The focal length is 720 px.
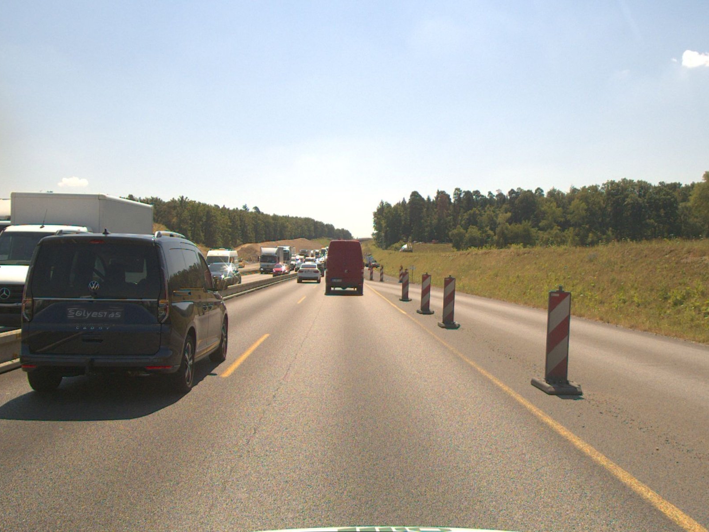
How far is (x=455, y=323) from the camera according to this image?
17945 mm

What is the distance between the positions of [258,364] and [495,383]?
3.58 m

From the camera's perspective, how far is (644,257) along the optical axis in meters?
31.2

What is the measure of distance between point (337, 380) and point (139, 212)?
11.7m

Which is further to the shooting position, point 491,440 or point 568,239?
point 568,239

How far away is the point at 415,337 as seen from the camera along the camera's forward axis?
14943 millimetres

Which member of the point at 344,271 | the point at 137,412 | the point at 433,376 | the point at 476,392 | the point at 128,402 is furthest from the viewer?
the point at 344,271

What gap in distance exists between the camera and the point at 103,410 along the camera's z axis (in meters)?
7.32

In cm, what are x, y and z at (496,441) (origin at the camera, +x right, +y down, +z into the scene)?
(124, 146, 626)

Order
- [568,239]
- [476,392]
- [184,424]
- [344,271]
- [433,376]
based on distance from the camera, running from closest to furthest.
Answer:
[184,424] → [476,392] → [433,376] → [344,271] → [568,239]

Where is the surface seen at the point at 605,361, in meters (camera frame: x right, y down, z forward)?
(4.08, 1.48, 11.61)

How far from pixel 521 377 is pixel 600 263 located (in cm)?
2768

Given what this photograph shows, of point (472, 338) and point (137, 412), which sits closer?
point (137, 412)

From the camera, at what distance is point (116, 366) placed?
22.1ft

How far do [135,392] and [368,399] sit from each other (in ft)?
8.55

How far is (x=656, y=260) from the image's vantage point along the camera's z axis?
98.0 feet

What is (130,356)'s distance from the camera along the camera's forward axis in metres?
6.87

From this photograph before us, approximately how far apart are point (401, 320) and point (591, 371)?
9.67 metres

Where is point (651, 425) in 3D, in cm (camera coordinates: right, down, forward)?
(288, 147, 693)

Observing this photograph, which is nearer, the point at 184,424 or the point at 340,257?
the point at 184,424

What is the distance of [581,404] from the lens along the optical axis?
7.89 meters

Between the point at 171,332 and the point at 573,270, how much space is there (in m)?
33.4

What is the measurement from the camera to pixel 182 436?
6.26m
